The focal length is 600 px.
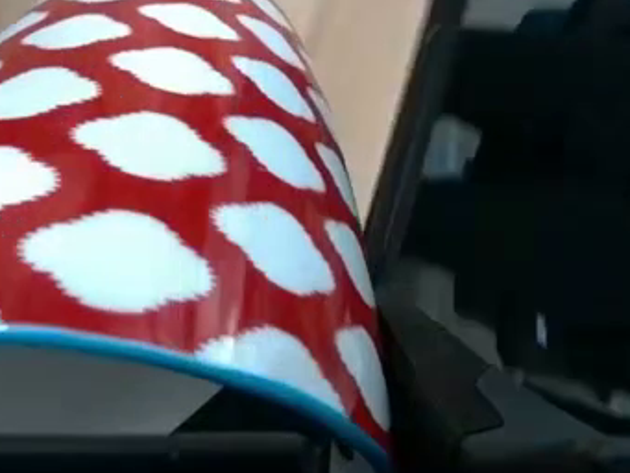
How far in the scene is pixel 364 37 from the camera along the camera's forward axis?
0.716ft

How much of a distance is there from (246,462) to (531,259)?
2.674 ft

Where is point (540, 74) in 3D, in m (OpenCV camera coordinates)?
(0.291, -0.209, 0.771)

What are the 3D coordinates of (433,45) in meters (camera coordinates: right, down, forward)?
(0.048, -0.078, 0.241)

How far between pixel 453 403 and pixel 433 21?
8.08 inches

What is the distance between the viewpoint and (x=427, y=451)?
67 mm

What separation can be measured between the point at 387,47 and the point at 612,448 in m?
0.21

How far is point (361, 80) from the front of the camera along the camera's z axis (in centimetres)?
22.0

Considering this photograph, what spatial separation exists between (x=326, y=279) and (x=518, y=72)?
780 millimetres

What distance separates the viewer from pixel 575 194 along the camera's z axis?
0.75m

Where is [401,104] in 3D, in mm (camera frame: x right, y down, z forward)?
(34, -52, 234)

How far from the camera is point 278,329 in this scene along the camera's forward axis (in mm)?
65

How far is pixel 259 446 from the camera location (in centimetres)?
3.7

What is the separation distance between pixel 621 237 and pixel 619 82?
0.19m

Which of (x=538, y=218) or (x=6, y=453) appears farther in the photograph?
(x=538, y=218)

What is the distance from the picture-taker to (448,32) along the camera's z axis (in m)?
0.24

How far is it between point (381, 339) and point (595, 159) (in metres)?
0.74

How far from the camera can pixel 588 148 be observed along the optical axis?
741 mm

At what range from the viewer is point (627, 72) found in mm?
711
